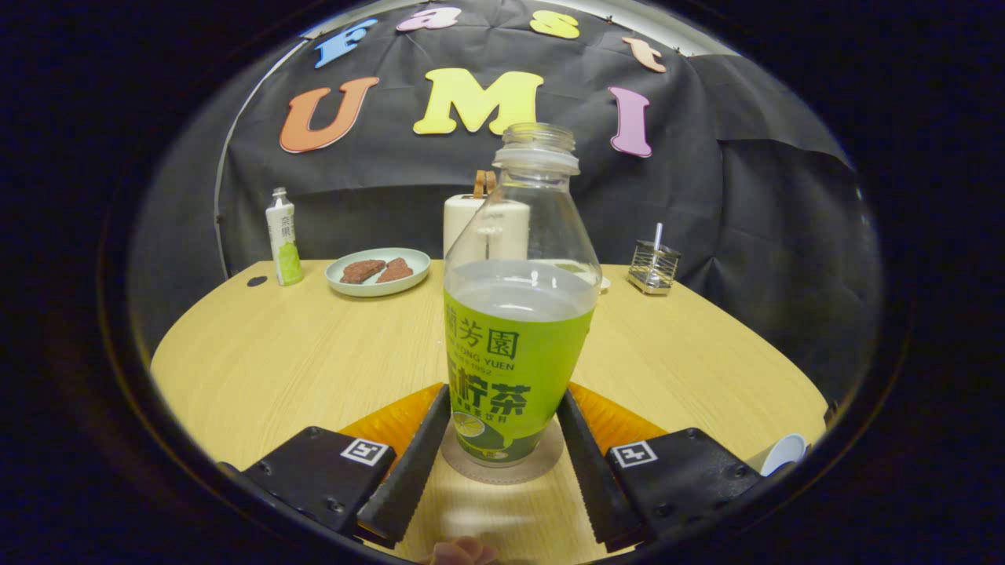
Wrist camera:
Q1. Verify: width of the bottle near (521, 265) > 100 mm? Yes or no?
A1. no

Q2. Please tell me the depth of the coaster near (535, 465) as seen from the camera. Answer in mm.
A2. 131 mm, roughly.

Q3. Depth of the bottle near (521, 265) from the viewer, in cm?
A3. Looks like 8.5 cm.

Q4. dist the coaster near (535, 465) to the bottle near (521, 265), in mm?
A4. approx 158 mm

